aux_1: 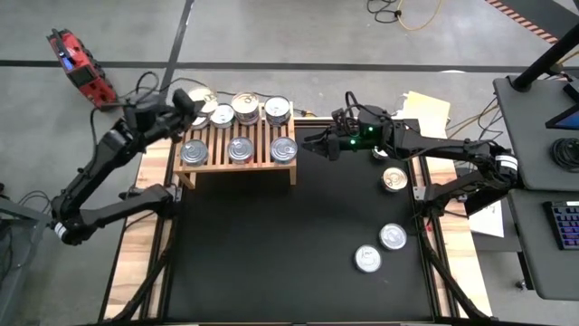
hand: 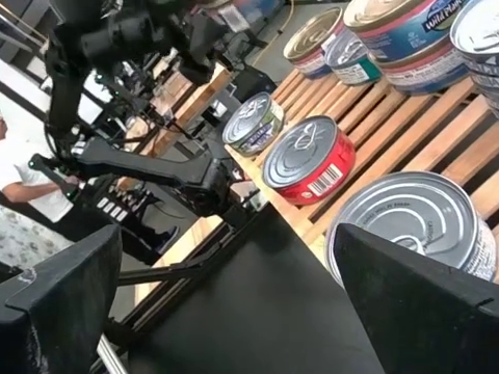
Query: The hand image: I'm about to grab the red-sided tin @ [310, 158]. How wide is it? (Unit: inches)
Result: 3.0 in
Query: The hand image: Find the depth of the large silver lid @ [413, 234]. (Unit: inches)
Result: 7.4 in
